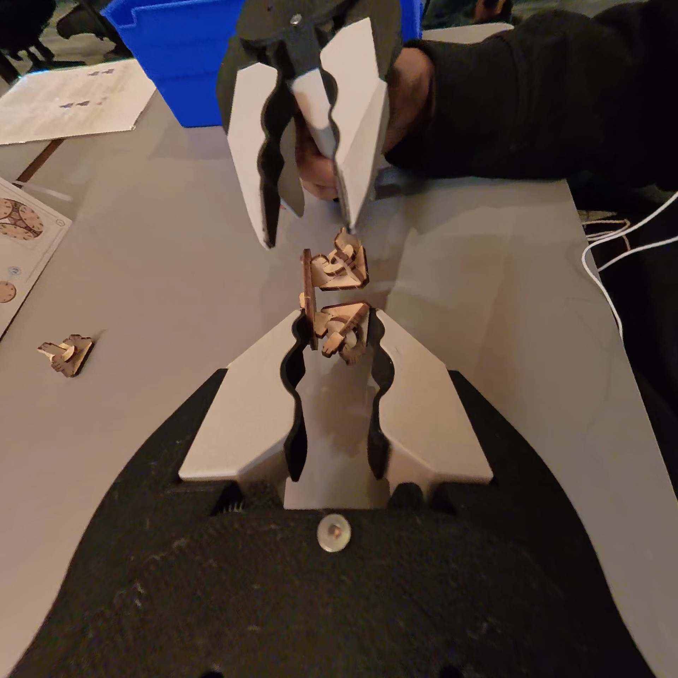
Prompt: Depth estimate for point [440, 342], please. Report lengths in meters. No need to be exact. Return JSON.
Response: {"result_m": 0.19}

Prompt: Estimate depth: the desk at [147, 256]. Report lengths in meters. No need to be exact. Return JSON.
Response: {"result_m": 0.26}

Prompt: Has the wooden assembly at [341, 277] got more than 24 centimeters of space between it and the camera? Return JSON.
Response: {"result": false}

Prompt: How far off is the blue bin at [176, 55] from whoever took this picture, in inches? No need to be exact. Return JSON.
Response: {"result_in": 11}

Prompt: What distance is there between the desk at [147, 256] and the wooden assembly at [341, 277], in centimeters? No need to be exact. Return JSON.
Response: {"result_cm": 22}

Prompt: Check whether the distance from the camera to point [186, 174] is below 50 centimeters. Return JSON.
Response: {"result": true}

